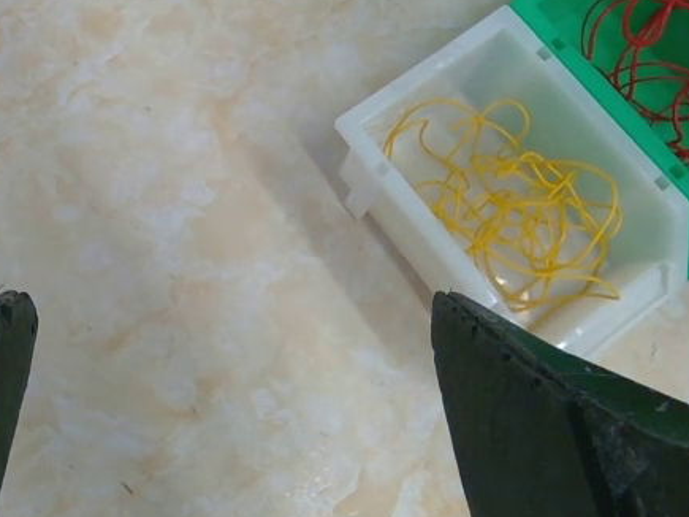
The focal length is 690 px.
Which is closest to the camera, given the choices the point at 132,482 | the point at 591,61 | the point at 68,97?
the point at 132,482

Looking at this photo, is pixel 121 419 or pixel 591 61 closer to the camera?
pixel 121 419

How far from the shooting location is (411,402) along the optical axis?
411 mm

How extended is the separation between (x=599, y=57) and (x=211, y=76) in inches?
9.71

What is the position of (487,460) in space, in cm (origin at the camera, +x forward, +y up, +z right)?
(12.2, -3.4, 2.3)

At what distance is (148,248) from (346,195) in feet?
0.41

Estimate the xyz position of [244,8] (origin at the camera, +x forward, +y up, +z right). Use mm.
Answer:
(448, 168, -67)

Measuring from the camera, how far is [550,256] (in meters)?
0.44

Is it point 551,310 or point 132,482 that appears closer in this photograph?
point 132,482

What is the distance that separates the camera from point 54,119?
41.1cm

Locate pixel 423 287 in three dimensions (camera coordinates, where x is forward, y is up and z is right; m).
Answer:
(0.426, -0.017, 0.045)

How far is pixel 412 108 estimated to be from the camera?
15.35 inches

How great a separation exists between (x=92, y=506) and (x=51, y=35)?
0.30 m

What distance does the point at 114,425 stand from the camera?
38.0cm

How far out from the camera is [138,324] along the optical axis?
0.39 meters

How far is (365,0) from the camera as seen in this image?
1.516 feet

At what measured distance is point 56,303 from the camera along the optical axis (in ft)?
1.27

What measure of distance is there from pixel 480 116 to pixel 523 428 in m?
0.34

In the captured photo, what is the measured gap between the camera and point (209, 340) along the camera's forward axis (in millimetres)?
399

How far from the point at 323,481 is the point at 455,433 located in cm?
27.4

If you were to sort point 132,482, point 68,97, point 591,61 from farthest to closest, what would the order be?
point 591,61 > point 68,97 > point 132,482

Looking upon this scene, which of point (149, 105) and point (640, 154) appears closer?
point (640, 154)

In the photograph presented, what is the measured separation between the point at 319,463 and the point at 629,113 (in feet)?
0.82
